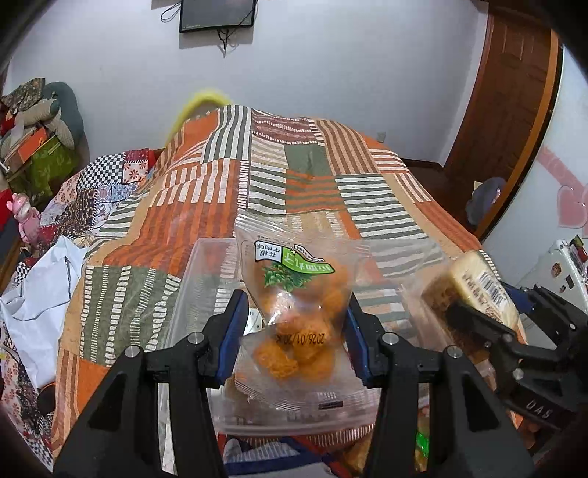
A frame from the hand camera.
pixel (135, 287) z-depth:
20.0 centimetres
which farther pixel (133, 328) or pixel (170, 352):
pixel (133, 328)
pixel (376, 235) depth:
36.4 centimetres
pixel (474, 172) or pixel (199, 213) farther away:
pixel (474, 172)
pixel (474, 172) to pixel (265, 75) dist:
183.6 centimetres
